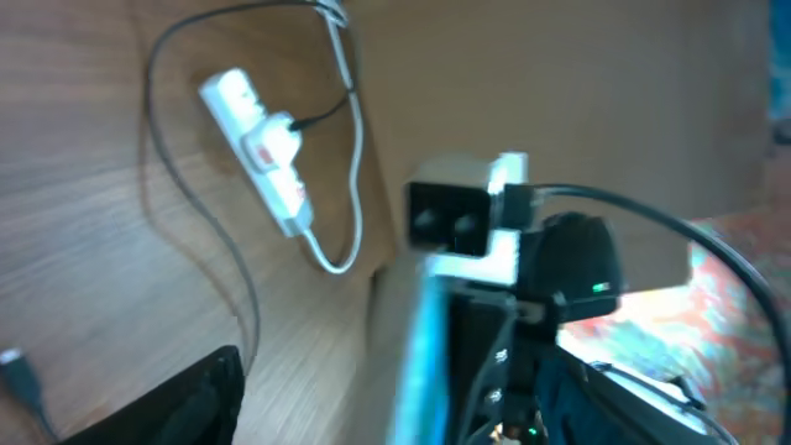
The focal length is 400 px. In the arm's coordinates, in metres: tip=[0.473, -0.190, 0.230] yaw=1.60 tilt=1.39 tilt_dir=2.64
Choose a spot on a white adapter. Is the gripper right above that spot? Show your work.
White adapter: pixel (262, 140)
Spot straight below the gripper: left of the image
Gap right in the image: about 0.145 m
Gap up in the image: about 0.265 m
Image right, in the arm's axes = (cos(yaw), sin(yaw)) = (cos(1.60), sin(1.60)) = (-0.029, 1.000)
Image up, in the arm's axes = (-sin(yaw), cos(yaw)) = (-1.000, -0.029)
Move = gap right * image right + gap up * image up = 0.145 * (-0.029, 1.000) + 0.265 * (-1.000, -0.029) = (-0.269, 0.137) m
Target = tip + move = (0.473, -0.190) + (-0.269, 0.137) = (0.204, -0.053) m
Length of the move = sqrt((-0.269)^2 + 0.137^2) = 0.302 m
Lined up (within 0.02 m)? 0.302 >= 0.02, so no
